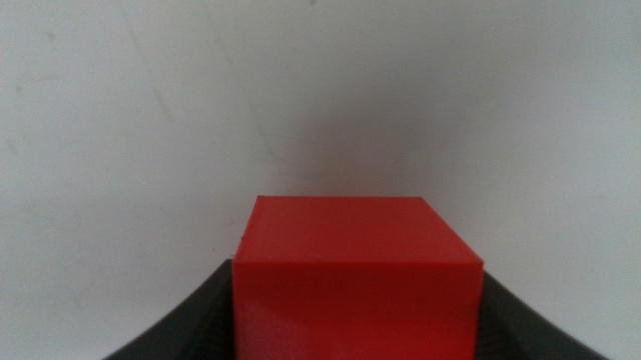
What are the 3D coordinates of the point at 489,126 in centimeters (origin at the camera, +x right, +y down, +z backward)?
(5.9, -1.9, -15.2)

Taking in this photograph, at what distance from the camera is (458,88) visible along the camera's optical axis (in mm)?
149

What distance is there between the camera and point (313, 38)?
5.66 inches

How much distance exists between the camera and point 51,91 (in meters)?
0.14

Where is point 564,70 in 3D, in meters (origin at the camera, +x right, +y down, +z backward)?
(0.083, -0.037, -0.151)

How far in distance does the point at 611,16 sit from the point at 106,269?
0.611 feet

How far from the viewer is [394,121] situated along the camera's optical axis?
150mm

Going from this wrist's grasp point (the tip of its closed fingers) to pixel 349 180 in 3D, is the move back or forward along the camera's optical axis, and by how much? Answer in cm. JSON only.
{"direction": "forward", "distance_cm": 3.3}

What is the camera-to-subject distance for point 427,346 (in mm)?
95

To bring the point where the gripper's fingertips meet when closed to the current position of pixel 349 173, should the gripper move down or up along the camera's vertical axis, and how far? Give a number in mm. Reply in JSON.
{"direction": "up", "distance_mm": 35}

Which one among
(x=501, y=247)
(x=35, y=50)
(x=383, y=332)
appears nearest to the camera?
(x=383, y=332)

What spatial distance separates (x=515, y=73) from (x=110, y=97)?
13.0 centimetres

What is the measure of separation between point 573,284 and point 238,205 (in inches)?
4.78

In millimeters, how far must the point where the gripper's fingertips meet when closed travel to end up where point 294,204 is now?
34

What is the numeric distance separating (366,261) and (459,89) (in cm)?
8.3

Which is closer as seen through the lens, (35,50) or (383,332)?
(383,332)

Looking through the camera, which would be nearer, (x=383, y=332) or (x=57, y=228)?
(x=383, y=332)

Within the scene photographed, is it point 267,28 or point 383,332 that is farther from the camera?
point 267,28

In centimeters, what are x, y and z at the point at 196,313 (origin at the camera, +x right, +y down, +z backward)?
(-2.3, 2.6, -9.1)

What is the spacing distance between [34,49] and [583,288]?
0.20 metres

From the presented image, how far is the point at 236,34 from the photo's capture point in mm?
142

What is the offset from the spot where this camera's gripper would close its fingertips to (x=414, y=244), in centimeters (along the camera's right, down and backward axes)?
(1.6, -1.8, 1.5)

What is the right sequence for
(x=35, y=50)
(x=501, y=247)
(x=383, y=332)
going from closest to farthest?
1. (x=383, y=332)
2. (x=35, y=50)
3. (x=501, y=247)

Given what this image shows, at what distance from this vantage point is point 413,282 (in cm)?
9.3

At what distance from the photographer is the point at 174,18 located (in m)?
0.14

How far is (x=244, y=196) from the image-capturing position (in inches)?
5.90

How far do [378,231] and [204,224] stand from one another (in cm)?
6.5
